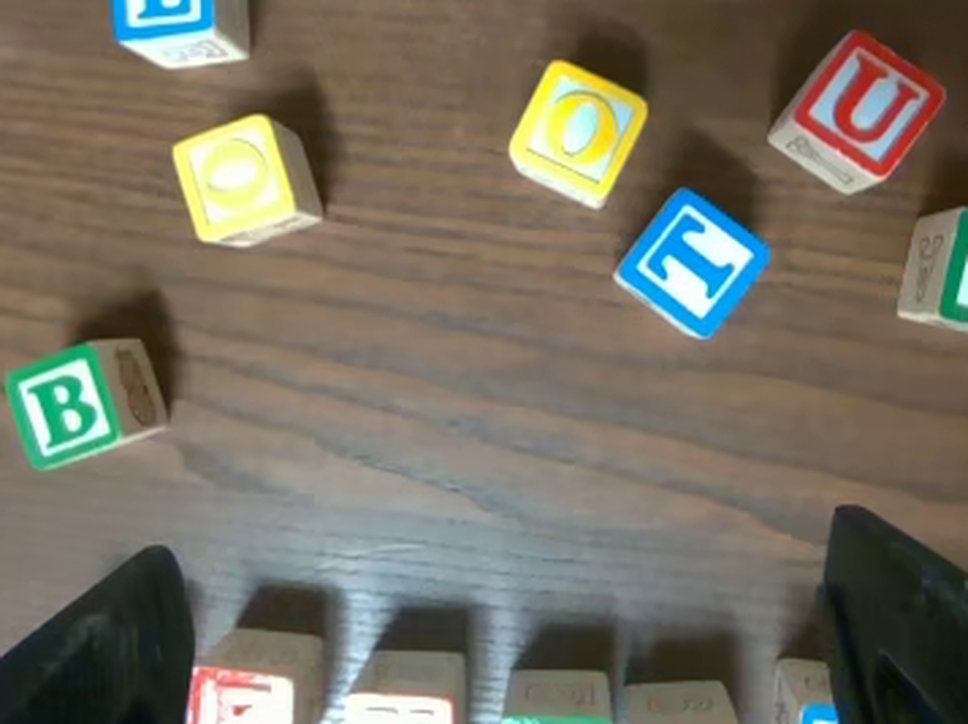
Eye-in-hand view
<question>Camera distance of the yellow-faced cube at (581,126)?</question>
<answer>Close to 9.4 inches.</answer>
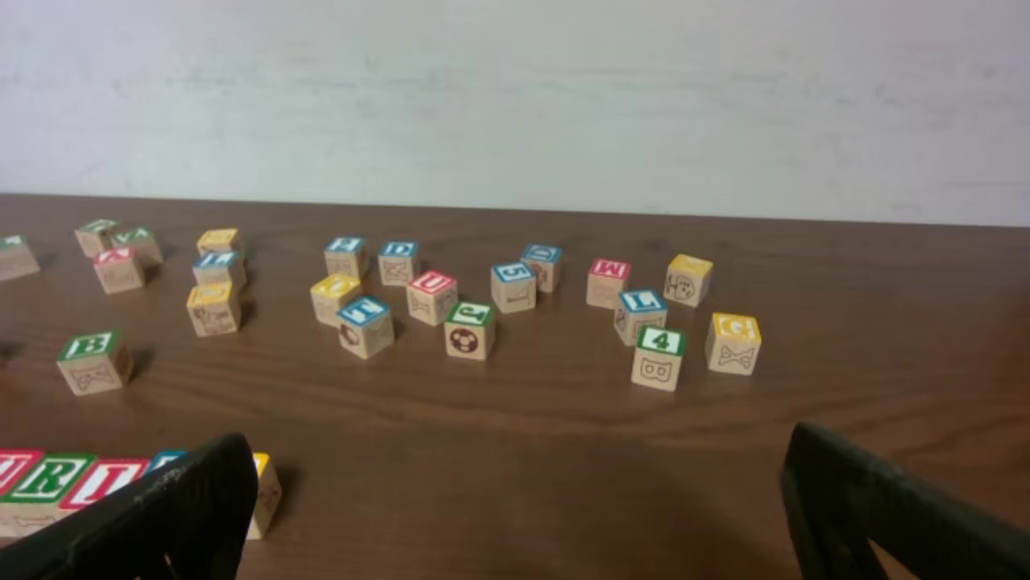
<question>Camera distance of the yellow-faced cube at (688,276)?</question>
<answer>Close to 17.3 inches.</answer>
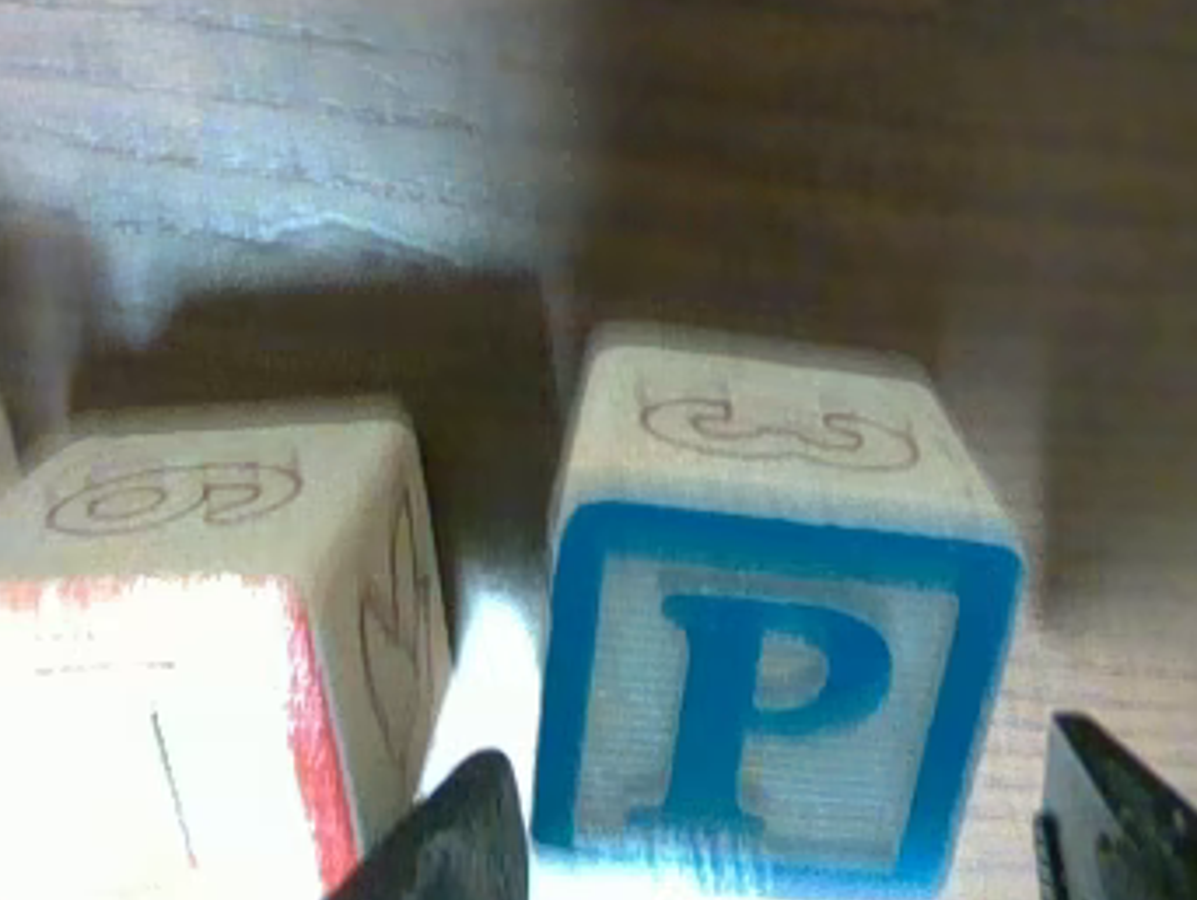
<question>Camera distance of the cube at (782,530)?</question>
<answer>Close to 3.0 inches.</answer>
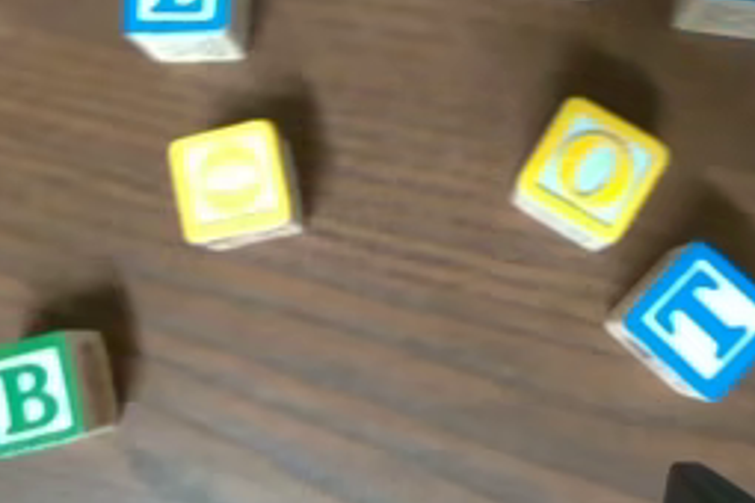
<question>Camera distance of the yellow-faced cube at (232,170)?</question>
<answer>Close to 10.5 inches.</answer>
